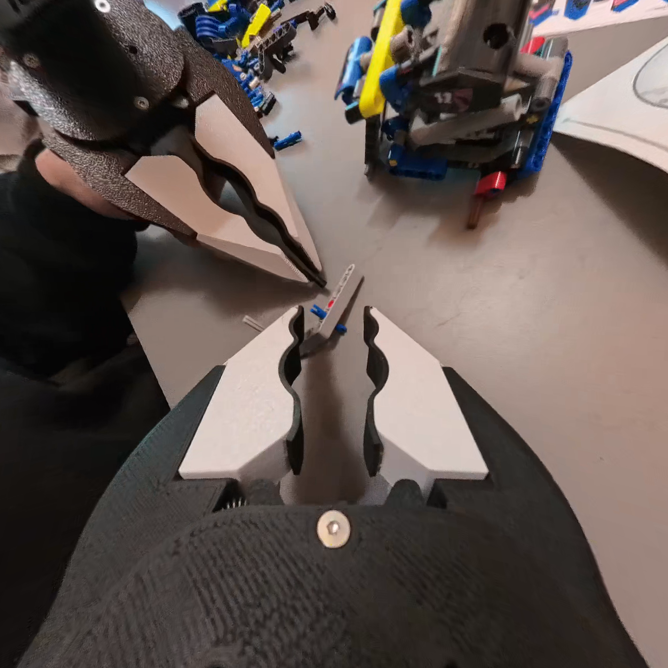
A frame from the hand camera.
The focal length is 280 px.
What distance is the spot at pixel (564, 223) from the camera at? 5.2 inches.
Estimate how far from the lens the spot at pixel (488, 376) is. 5.1 inches.
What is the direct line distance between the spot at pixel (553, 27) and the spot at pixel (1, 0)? 10.0 inches.
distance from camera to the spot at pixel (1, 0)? 4.2 inches.
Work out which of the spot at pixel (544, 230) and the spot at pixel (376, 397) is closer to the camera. The spot at pixel (376, 397).
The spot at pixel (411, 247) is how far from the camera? 6.4 inches.
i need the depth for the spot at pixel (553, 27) 6.1 inches.
